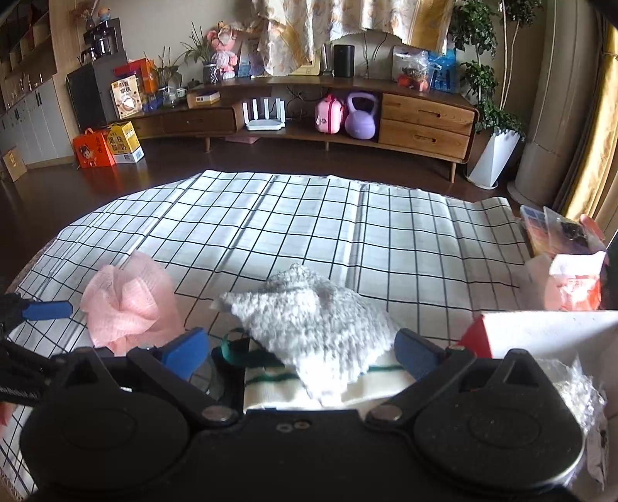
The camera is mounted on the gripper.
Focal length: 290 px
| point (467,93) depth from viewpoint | 121.3 centimetres |
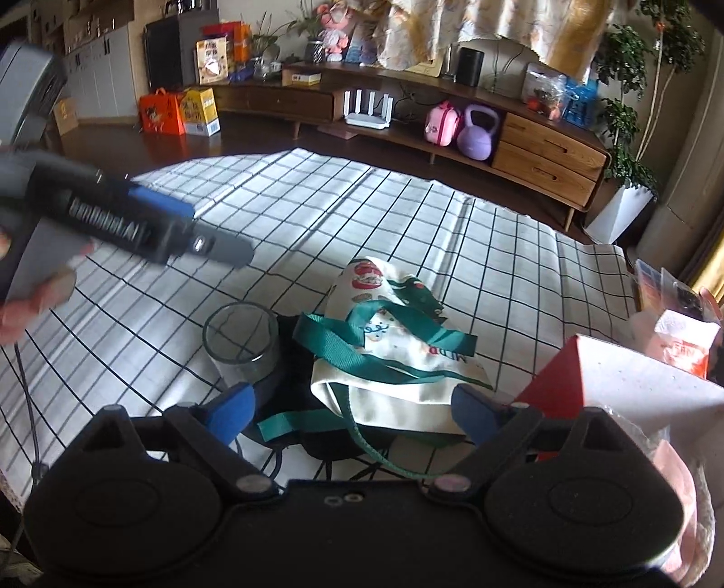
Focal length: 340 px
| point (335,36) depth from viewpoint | 137.4 centimetres |
